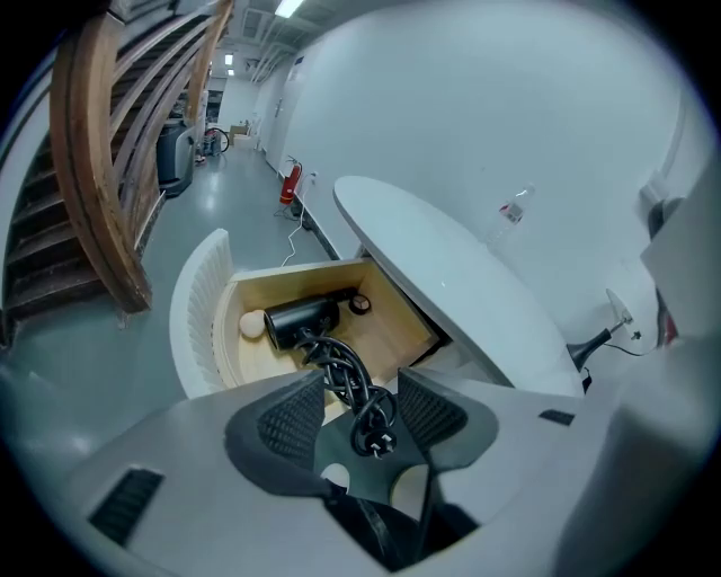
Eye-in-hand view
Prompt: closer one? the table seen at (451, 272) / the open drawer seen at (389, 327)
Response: the table

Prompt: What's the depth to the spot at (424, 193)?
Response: 65.0cm

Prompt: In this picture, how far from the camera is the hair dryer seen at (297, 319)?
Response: 25.2cm

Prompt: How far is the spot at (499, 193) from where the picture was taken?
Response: 43.5cm

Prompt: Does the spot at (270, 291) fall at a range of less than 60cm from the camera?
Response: yes

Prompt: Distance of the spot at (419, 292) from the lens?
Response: 13.3cm

